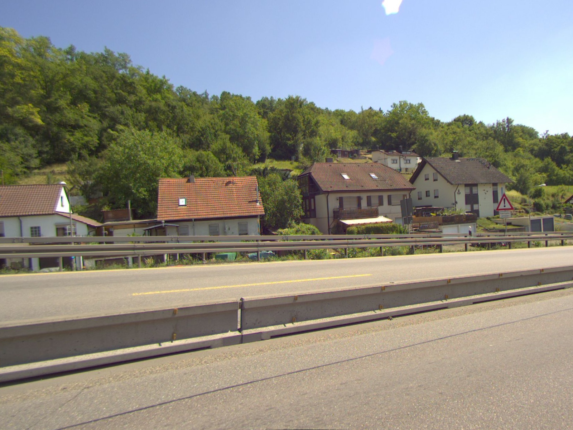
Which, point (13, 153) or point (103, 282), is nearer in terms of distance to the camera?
point (103, 282)

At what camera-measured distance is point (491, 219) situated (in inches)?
2117

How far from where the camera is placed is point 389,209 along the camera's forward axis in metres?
43.0

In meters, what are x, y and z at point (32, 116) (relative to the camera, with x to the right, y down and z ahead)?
(-38.72, -14.41, 56.51)

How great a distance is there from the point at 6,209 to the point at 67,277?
31.4m

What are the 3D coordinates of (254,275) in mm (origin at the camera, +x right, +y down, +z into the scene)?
(-792, 1470, 8968)

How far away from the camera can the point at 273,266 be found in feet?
35.2

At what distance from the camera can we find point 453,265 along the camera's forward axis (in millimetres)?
11193

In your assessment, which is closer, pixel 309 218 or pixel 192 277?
pixel 192 277

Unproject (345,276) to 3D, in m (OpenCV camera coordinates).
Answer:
(1.51, 1.51, 8.97)

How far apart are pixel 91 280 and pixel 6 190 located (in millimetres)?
34766

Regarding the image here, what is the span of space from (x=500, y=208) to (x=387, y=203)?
22138mm

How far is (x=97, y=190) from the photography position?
49.5 metres

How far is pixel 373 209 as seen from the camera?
4028 centimetres

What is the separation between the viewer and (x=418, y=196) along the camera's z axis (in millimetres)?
62223

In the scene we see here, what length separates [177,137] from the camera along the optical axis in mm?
63821

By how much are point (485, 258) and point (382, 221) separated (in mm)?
26234

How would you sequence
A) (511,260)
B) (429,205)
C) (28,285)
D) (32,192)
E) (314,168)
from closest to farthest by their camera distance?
(28,285) → (511,260) → (32,192) → (314,168) → (429,205)

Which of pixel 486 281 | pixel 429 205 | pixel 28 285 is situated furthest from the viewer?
pixel 429 205

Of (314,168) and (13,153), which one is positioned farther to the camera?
(13,153)

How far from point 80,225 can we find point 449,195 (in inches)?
1981

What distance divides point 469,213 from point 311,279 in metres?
44.7

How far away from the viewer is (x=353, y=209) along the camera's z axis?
39.4 m
